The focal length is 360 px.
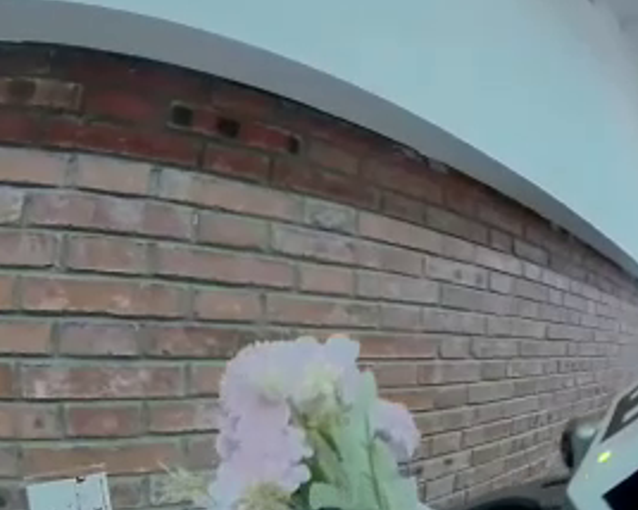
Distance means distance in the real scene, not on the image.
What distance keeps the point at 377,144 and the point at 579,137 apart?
0.73m

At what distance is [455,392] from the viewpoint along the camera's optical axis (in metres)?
0.77

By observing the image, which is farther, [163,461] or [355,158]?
[355,158]

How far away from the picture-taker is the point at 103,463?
401 mm

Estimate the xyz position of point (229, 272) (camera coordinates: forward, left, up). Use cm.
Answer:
(54.5, 13.6, -2.5)

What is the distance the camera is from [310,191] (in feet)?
2.09

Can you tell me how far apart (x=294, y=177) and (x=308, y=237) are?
0.10 meters

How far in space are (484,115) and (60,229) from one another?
766 mm

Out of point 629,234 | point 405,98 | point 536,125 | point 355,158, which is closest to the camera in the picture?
point 405,98

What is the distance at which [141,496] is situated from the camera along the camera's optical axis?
41.5 cm

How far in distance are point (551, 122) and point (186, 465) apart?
1143 millimetres

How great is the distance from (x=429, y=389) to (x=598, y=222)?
814 millimetres

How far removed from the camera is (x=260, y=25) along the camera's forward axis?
46.6 cm

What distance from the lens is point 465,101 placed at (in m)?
0.67

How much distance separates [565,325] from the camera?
1093mm

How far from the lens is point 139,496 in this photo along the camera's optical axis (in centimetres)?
41.3

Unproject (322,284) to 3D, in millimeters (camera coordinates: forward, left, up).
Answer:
(623, -6, -51)

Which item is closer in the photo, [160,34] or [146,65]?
[160,34]

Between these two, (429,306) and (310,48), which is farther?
(429,306)

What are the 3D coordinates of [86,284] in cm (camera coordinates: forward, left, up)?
(44.1, 31.4, -2.8)

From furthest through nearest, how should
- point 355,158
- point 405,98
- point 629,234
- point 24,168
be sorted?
point 629,234 > point 355,158 > point 405,98 > point 24,168

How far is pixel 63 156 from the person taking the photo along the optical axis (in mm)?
449

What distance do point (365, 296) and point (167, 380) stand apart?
0.38 metres
